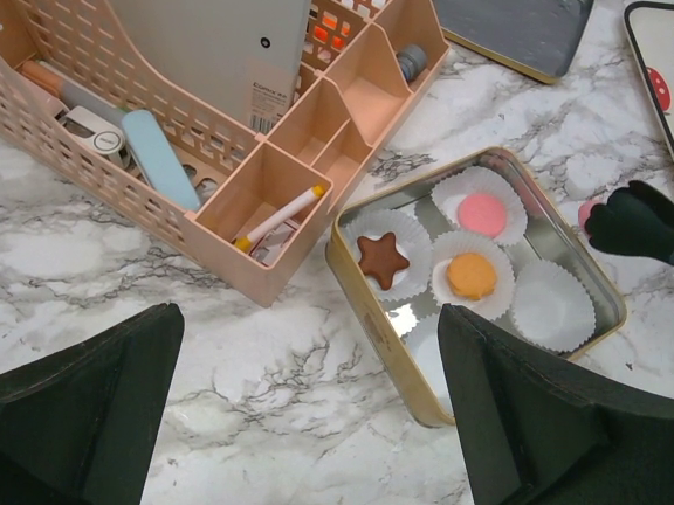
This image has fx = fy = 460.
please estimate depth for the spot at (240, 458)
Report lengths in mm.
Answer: 329 millimeters
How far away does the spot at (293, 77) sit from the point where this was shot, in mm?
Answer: 355 millimeters
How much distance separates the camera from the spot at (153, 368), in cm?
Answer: 12.5 centimeters
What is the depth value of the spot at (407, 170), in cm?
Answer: 45.3 centimeters
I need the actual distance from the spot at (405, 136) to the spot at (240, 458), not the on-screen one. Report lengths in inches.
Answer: 13.1 inches
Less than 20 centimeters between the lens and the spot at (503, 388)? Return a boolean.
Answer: true
